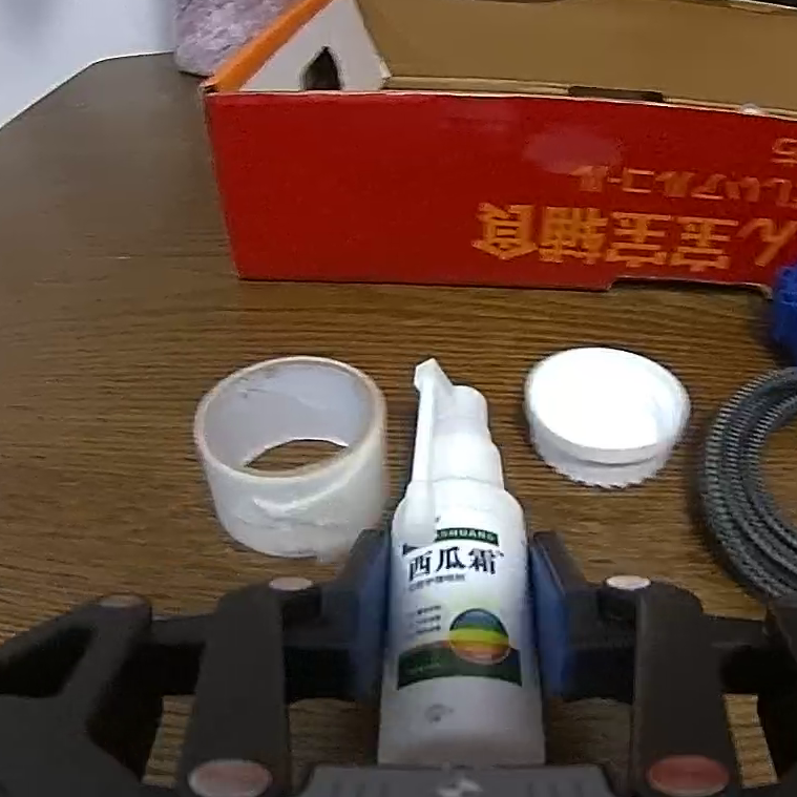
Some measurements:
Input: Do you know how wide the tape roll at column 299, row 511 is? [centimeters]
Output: 4.1
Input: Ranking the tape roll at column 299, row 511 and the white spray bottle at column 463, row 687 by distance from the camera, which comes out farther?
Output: tape roll
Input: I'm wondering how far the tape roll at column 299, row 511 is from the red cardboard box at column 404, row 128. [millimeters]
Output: 125
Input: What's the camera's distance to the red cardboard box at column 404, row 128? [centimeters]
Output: 23.3
